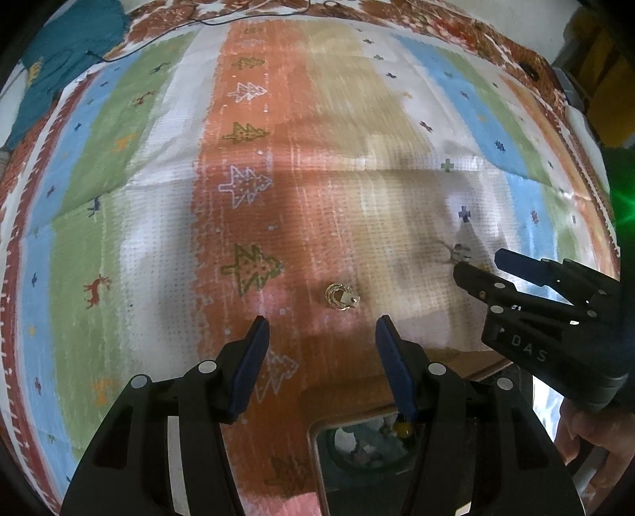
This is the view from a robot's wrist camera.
Quick one: depth of the metal jewelry tin at pixel column 359, row 456 in centimeters? Round it.
Answer:
I'd say 13 centimeters.
distance from camera to point column 437, row 387 in centimeters? Round it.
Answer:
Roughly 7 centimeters.
distance camera point column 340, row 108
Give it in centimeters. Round it.
Answer:
22 centimeters from the camera.
From the camera, how far is point column 287, row 142 in centimeters? Round it.
Answer:
The camera is 19 centimeters from point column 287, row 142.
Depth-wise, which is further back, point column 453, row 83 or point column 484, row 181?
Answer:
Point column 453, row 83 is deeper.
Please compute the straight-line distance between point column 428, row 122 and the metal jewelry tin at pixel column 359, row 456. Give it in centimeters. Round it.
Answer:
Straight line: 33 centimeters.
the camera and point column 265, row 301 less than 6 centimeters apart?
Answer:
no
